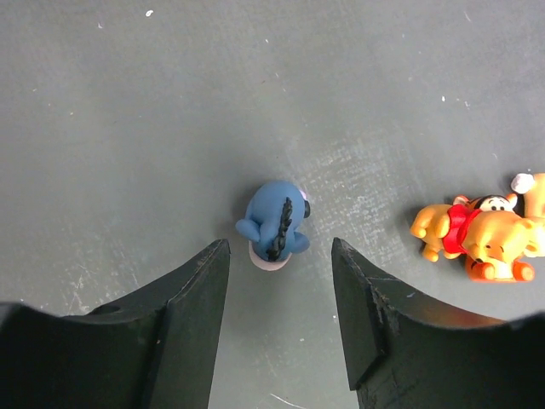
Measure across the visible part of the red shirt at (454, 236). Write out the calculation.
Actual size ≈ 2.5 cm
Edges: (449, 253), (465, 207)
Apparent size = √((465 − 449)² + (253 − 207)²) = 49 px
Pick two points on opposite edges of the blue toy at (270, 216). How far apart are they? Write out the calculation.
Actual size ≈ 3.4 cm
Edges: (254, 193), (296, 252)
Apparent size = √((296 − 254)² + (252 − 193)²) = 72 px
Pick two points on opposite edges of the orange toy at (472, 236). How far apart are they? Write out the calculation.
Actual size ≈ 2.3 cm
Edges: (472, 257), (474, 209)
Apparent size = √((474 − 472)² + (257 − 209)²) = 48 px
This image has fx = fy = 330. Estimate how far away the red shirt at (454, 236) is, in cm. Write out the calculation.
Depth = focal length × actual size ÷ apparent size = 330 × 2.5 ÷ 49 = 16.8 cm
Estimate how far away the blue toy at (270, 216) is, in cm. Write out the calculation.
Depth = focal length × actual size ÷ apparent size = 330 × 3.4 ÷ 72 = 15.6 cm
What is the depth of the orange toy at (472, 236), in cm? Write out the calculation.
Depth = focal length × actual size ÷ apparent size = 330 × 2.3 ÷ 48 = 15.8 cm
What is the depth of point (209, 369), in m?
0.11
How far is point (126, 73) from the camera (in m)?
0.16
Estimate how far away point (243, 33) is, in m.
0.17
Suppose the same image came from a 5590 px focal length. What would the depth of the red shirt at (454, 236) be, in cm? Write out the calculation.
Depth = focal length × actual size ÷ apparent size = 5590 × 2.5 ÷ 49 = 285.2 cm
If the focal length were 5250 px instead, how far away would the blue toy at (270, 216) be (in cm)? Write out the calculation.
Depth = focal length × actual size ÷ apparent size = 5250 × 3.4 ÷ 72 = 247.9 cm
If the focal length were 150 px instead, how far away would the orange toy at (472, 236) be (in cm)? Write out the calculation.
Depth = focal length × actual size ÷ apparent size = 150 × 2.3 ÷ 48 = 7.2 cm
